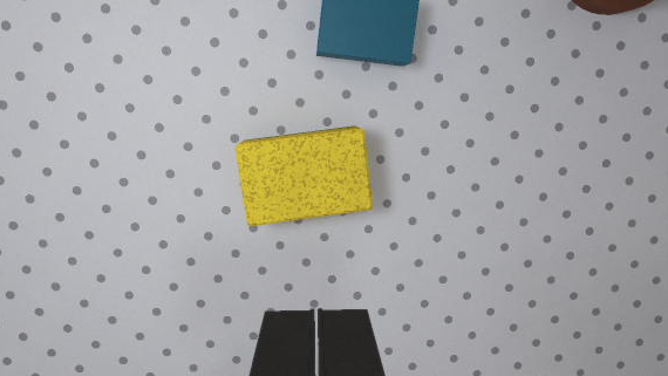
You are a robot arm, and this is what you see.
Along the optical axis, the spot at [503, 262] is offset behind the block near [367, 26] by seven centimetres.
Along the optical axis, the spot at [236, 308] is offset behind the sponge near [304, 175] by six centimetres.
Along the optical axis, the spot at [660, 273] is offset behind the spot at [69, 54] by seven centimetres.
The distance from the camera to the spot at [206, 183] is thirty-eight centimetres.
